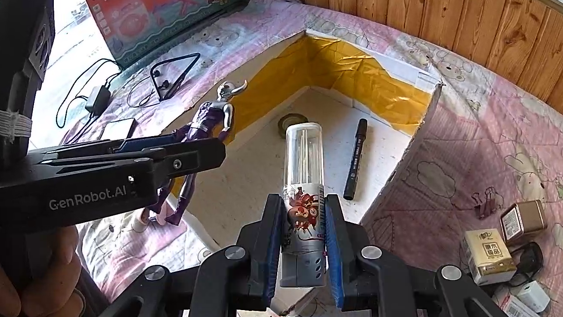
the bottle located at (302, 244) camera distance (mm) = 106
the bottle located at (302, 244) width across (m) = 0.017
